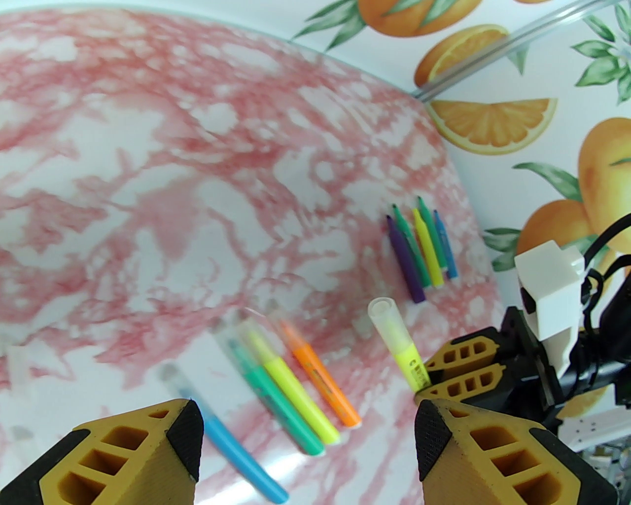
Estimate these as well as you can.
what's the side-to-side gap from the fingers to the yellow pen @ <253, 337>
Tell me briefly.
Best guess: 0.030 m to the left.
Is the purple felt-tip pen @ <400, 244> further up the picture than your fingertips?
Yep.
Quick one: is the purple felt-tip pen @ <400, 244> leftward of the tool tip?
nope
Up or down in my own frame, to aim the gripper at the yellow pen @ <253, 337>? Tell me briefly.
Move down.
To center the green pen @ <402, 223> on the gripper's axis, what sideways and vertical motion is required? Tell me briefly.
Go 0.143 m to the right and 0.075 m down.
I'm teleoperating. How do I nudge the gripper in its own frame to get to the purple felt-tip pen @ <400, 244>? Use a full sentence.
Shift 0.133 m to the right, 0.091 m down and 0.299 m forward.
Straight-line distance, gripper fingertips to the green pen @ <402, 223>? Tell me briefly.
About 0.368 m from the green pen @ <402, 223>.
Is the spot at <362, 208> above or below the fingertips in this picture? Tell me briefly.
In the picture, the spot at <362, 208> is above the fingertips.
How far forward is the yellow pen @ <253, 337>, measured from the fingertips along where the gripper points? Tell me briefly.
About 0.129 m, forward only.
